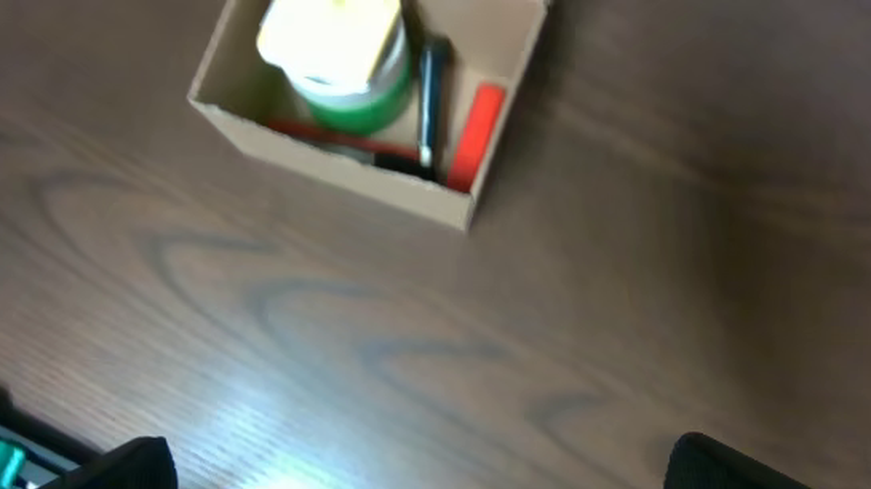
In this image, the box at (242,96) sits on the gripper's left.
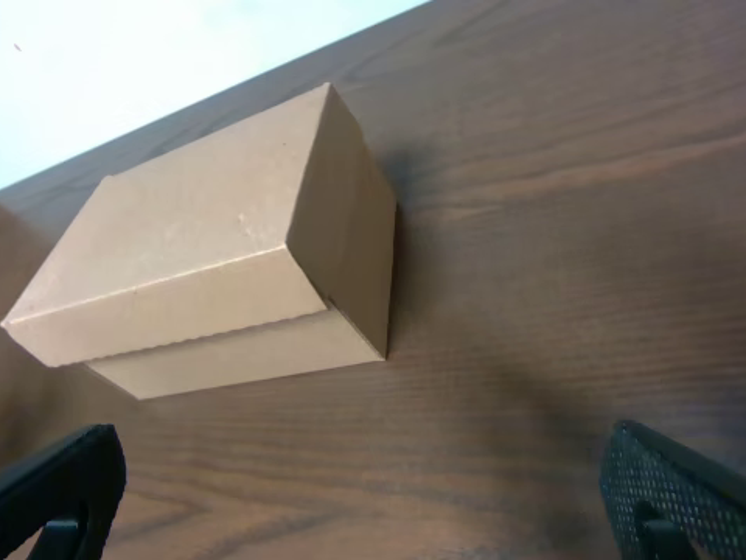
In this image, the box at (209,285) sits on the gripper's left.
